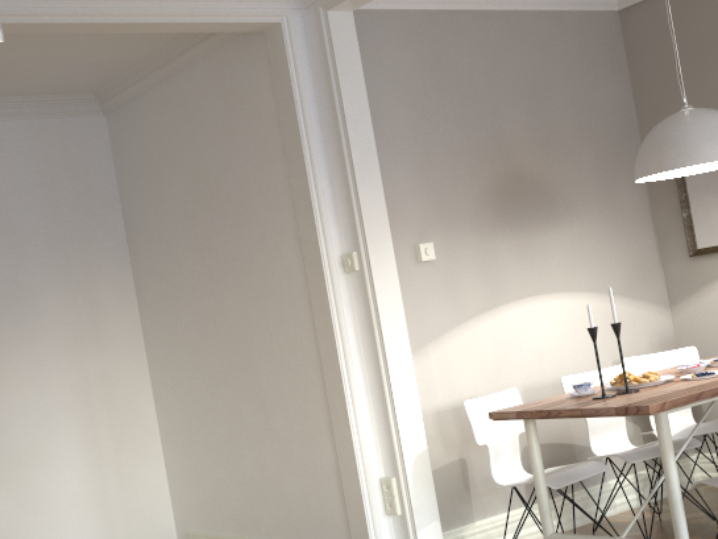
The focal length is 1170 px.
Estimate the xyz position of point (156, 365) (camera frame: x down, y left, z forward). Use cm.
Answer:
(56, 119, 678)

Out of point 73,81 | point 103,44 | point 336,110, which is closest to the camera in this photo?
point 336,110

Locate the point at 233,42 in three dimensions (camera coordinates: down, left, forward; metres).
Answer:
(-1.10, 0.61, 5.69)

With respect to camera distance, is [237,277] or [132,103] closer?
[237,277]

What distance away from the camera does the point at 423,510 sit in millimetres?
5244

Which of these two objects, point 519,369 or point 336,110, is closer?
point 336,110

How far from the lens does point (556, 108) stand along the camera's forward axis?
20.7ft

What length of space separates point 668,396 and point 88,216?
3.67 meters

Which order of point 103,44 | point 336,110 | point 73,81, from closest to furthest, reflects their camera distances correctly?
point 336,110
point 103,44
point 73,81

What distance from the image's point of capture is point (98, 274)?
266 inches

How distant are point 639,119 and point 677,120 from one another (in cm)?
158

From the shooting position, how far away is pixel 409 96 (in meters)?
5.72

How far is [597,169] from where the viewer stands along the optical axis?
6426 mm

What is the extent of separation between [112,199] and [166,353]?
3.26 feet

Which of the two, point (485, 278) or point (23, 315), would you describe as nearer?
point (485, 278)

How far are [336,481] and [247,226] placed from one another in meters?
1.34

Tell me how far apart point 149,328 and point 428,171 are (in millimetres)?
2064

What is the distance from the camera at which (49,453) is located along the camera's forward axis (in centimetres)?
644

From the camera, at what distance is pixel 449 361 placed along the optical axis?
5.65 m

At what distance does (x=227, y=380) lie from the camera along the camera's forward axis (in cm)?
613

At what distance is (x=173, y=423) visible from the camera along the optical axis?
6695 millimetres

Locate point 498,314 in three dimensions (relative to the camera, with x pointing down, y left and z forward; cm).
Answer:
(22, -69, 587)

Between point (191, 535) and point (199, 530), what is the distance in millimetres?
80
